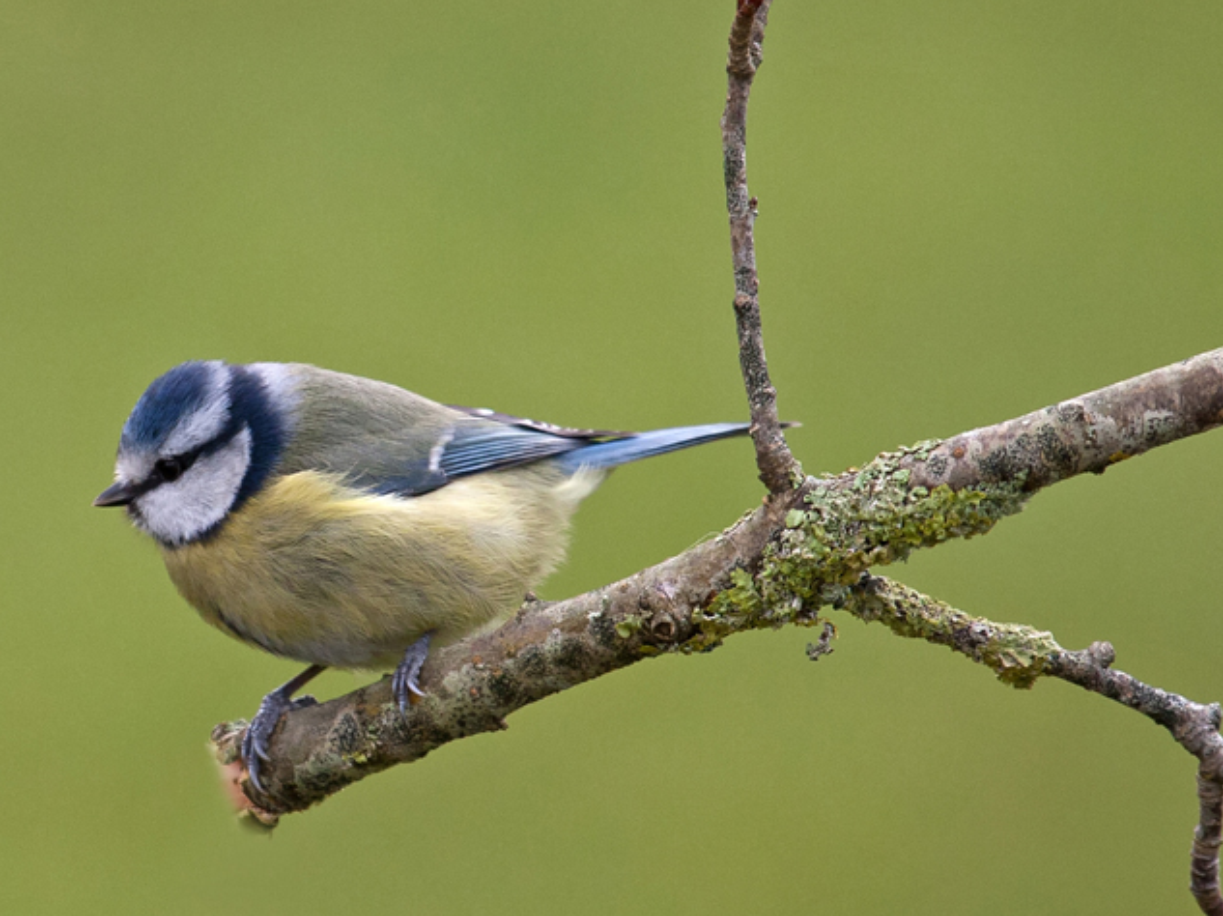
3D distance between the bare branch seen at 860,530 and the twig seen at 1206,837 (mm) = 64
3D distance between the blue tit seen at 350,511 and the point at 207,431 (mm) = 35
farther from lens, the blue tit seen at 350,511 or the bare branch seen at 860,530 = blue tit
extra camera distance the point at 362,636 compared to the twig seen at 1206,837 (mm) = 137
